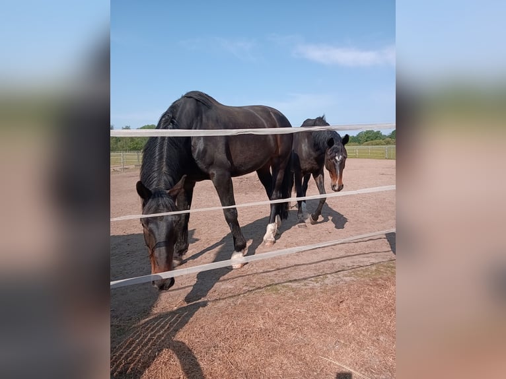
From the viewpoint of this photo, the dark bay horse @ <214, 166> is 308cm away.
